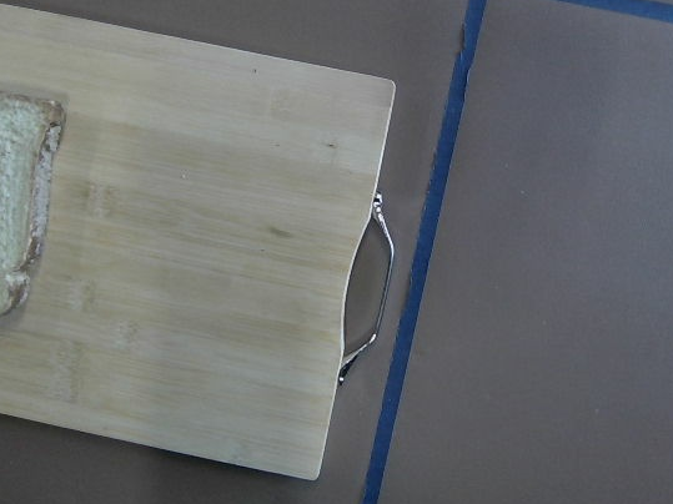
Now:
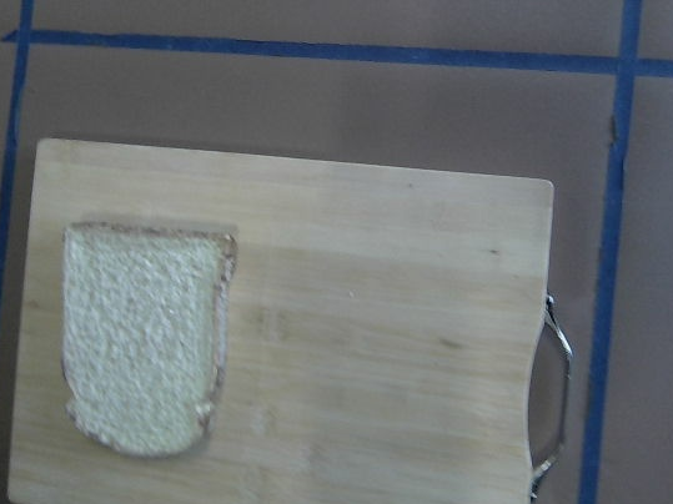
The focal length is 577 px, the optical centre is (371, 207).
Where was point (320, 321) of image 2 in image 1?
[149, 200]
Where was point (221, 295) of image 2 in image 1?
[42, 163]
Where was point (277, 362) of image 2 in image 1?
[101, 238]
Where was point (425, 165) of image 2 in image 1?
[274, 52]
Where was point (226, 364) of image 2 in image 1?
[45, 237]
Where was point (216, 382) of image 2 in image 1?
[31, 253]
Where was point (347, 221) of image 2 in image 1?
[186, 100]
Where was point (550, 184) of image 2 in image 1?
[392, 83]
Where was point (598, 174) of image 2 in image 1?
[441, 81]
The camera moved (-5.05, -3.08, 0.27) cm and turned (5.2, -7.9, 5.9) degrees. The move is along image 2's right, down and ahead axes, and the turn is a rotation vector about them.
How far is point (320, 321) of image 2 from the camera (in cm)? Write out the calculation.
Match in image 1: (149, 200)
Lens distortion: small
Without the rotation = (149, 200) rotated by (-5.2, 7.9, -5.9) degrees = (238, 270)
Disparity in x = 238 - 320 = -82 px
Pixels from centre = 238 - 371 = -133 px
Depth = (focal length · move right - pixels from centre · move ahead) / disparity = (577 · (-5.05) - (-133) · 0.27) / (-82) = (-2913.85 - (-35.91)) / (-82) = -2877.94 / (-82) = 35.1 cm
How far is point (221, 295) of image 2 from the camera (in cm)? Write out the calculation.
Match in image 1: (42, 163)
Lens distortion: small
Without the rotation = (42, 163) rotated by (-5.2, 7.9, -5.9) degrees = (140, 244)
Disparity in x = 140 - 221 = -81 px
Pixels from centre = 140 - 371 = -231 px
Depth = (focal length · move right - pixels from centre · move ahead) / disparity = (577 · (-5.05) - (-231) · 0.27) / (-81) = (-2913.85 - (-62.37)) / (-81) = -2851.48 / (-81) = 35.2 cm
